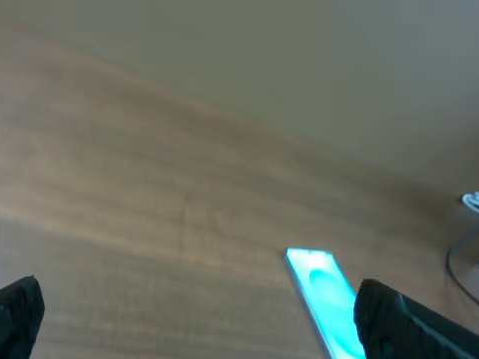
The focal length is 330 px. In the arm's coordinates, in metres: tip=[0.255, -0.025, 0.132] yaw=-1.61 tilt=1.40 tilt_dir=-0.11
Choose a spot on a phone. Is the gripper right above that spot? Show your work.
Phone: at (328, 304)
Where the gripper would land: below the picture
Offset right in the picture ≈ 0.195 m
Offset up in the picture ≈ 0.129 m
Picture right, in the arm's axes = (cos(yaw), sin(yaw)) = (cos(-1.61), sin(-1.61)) = (-0.039, -0.999)
Picture up, in the arm's axes = (-sin(yaw), cos(yaw)) = (0.999, -0.039)
Move = offset right · picture right + offset up · picture up = 0.195 · (-0.039, -0.999) + 0.129 · (0.999, -0.039) = (0.121, -0.200) m
Goal = tip + move = (0.255, -0.025) + (0.121, -0.200) = (0.376, -0.225) m
Length of the move = √(0.121² + (-0.200)²) = 0.234 m
Lined up (within 0.02 m)? 0.234 ≥ 0.02, so no
